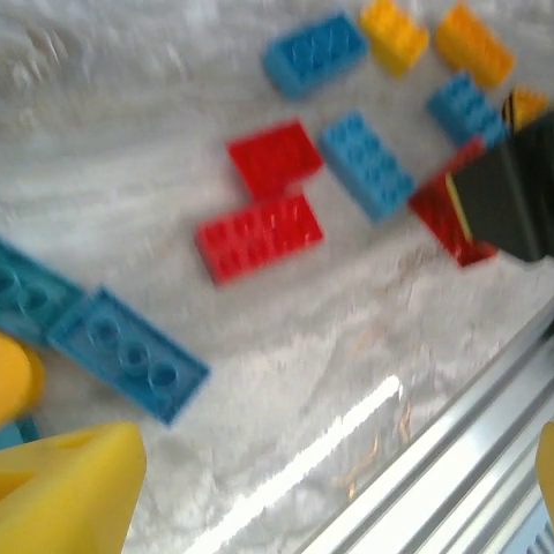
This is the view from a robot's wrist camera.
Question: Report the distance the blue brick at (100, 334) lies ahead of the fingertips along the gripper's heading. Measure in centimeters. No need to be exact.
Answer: 10 cm

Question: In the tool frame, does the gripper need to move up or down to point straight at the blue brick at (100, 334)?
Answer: down

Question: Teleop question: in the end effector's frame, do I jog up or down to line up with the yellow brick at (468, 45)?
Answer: up

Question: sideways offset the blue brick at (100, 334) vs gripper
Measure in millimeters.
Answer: left 104 mm

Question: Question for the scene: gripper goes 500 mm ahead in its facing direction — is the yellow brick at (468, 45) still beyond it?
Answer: no

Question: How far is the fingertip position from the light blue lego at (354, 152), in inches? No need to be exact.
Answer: 8 in

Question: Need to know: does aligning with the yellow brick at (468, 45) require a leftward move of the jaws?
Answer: no

